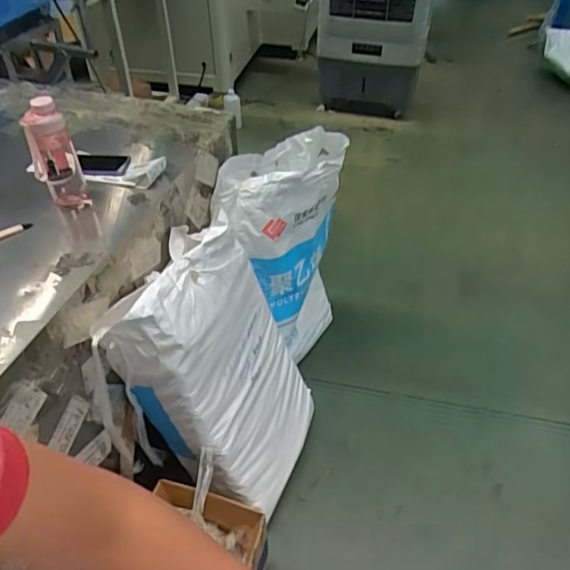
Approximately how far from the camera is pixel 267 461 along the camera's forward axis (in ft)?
4.42

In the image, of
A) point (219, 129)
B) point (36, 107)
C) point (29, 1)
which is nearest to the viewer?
point (36, 107)

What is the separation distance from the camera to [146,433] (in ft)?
3.98

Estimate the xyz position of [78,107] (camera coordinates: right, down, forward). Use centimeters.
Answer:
(-60.1, -51.7, 149.8)

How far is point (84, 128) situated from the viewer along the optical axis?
1.41 meters

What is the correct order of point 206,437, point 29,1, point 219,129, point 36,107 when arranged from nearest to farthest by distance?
1. point 36,107
2. point 206,437
3. point 219,129
4. point 29,1

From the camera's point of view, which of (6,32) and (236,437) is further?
(6,32)

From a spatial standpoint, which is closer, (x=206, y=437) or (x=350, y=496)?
(x=206, y=437)

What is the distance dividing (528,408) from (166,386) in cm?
123.2

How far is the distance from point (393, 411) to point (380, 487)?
26.7 centimetres

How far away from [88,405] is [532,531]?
126.4cm

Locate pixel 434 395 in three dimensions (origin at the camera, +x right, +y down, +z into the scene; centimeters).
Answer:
(50.3, 37.1, 173.2)

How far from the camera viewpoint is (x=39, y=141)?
1040 mm

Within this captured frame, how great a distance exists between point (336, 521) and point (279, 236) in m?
0.81

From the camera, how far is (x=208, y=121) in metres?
1.40

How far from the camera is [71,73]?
224.5 cm

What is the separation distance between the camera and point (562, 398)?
1.74m

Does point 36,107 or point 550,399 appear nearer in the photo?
point 36,107

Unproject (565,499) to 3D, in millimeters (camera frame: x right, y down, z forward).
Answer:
(822, 627, 1508)

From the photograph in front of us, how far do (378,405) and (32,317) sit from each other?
1.16m

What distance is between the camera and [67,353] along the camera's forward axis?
95.6cm

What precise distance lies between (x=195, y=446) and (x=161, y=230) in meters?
0.52

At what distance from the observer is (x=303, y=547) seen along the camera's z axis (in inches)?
54.43
